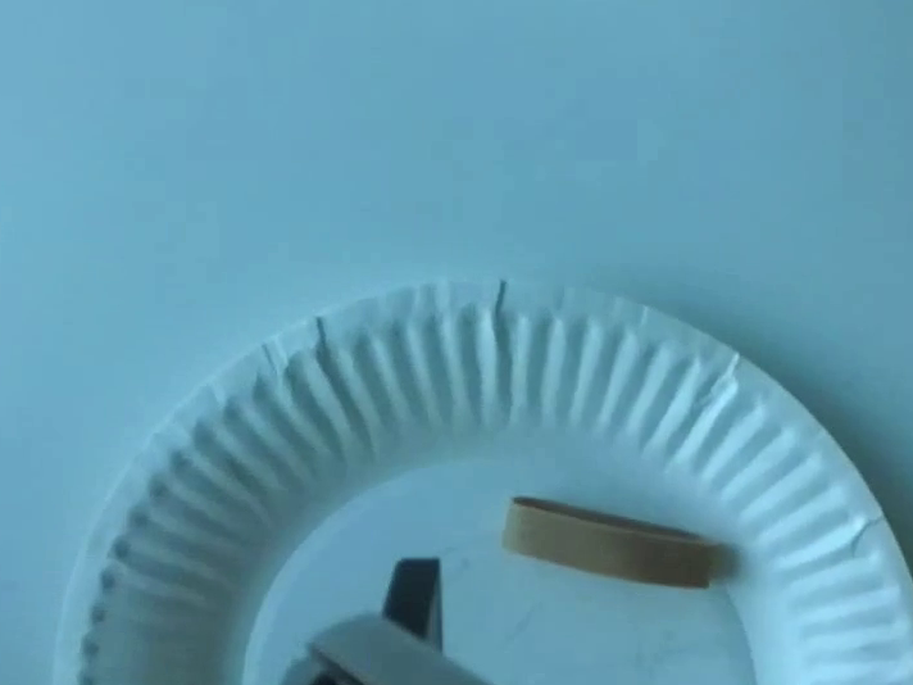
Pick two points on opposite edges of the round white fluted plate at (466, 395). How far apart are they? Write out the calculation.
Real span ~ 21.3 cm
Edge pixels: (95, 532), (895, 546)
Span in pixels = sqrt((895 - 95)**2 + (546 - 532)**2) = 800 px
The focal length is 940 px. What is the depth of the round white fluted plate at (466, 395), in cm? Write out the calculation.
Distance = focal length * real span / span in pixels = 940 * 21.3 / 800 = 25.0 cm
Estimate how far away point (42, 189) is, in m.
0.247
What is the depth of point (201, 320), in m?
0.249
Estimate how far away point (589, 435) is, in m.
0.250
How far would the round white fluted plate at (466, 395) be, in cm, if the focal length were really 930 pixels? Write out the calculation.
Distance = focal length * real span / span in pixels = 930 * 21.3 / 800 = 24.8 cm
